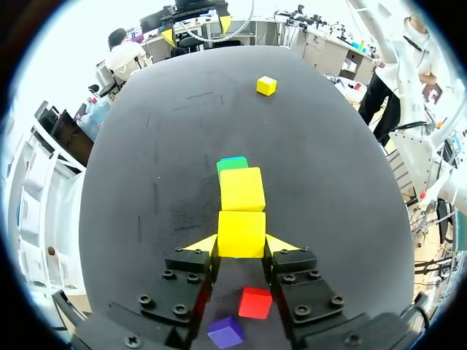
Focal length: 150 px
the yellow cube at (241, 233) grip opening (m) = 0.032
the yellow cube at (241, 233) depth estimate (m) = 0.097
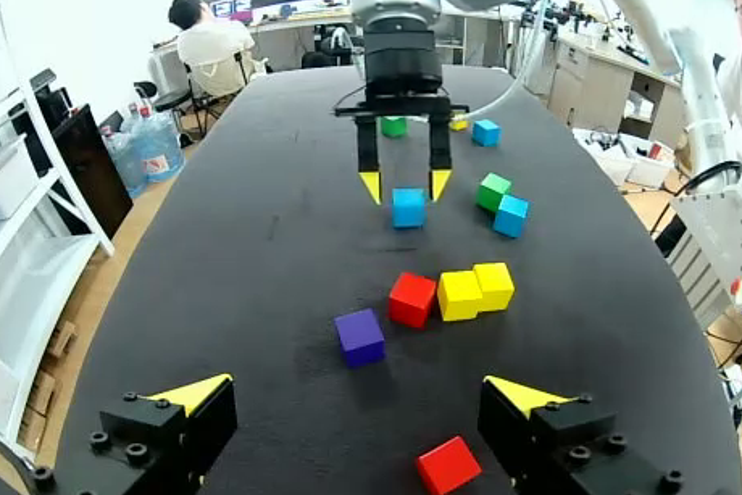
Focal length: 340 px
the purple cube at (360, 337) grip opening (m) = 0.032
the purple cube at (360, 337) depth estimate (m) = 0.244
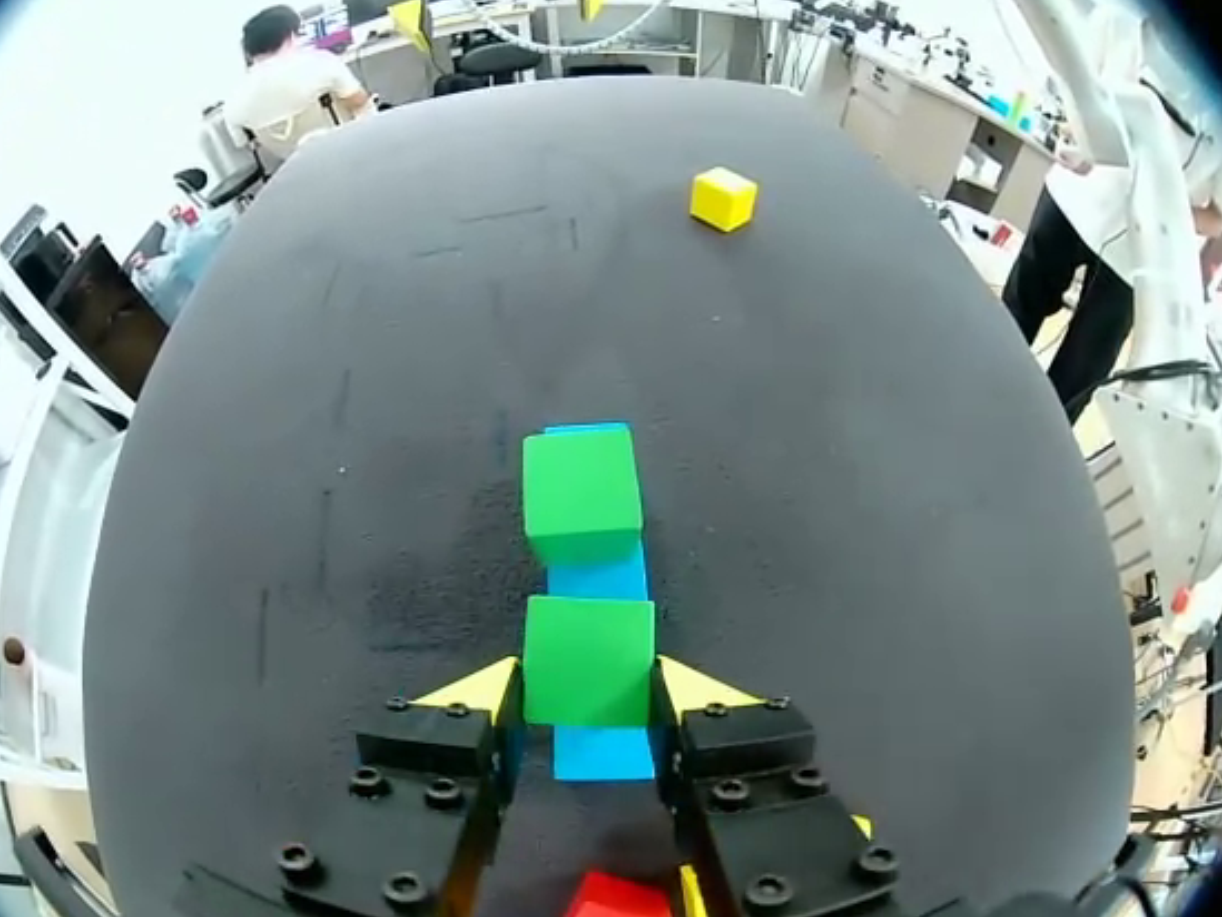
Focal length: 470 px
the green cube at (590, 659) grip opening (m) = 0.032
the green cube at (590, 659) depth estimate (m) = 0.107
